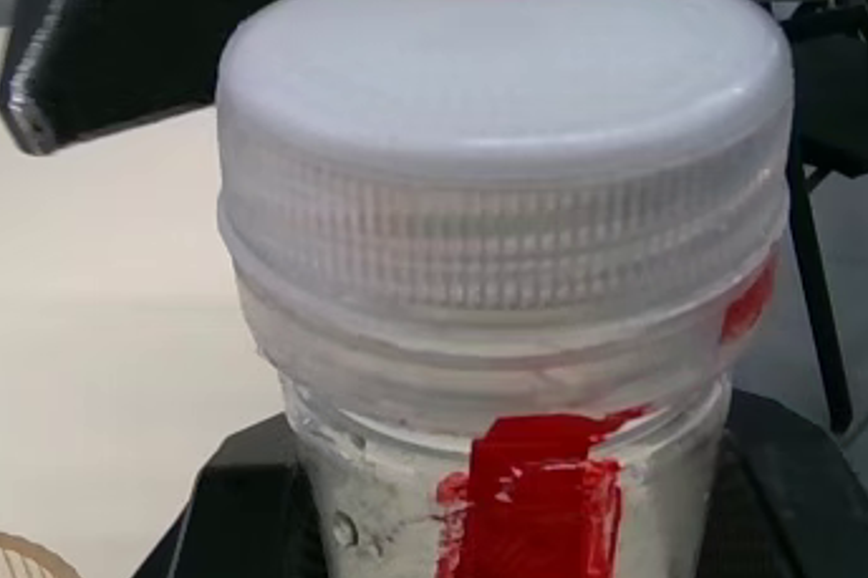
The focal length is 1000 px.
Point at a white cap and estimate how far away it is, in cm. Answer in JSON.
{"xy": [495, 160], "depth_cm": 5.2}
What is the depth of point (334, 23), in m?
0.07
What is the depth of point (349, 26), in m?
0.07
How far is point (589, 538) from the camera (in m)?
0.07
